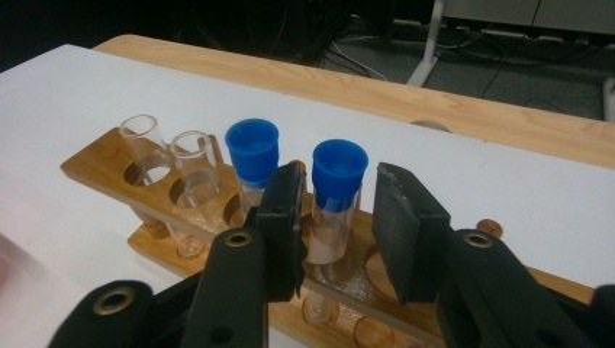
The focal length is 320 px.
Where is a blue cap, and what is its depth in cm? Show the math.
Location: (340, 157)
Edges: (336, 211), (342, 139)
Size in pixels = sqrt((342 - 336)^2 + (211 - 139)^2) = 72 px
Physical size: about 1.9 cm
Depth = focal length * physical size / size in pixels = 320 * 1.9 / 72 = 8.4 cm
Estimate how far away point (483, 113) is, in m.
0.328
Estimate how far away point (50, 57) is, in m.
0.461
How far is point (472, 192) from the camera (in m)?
0.233
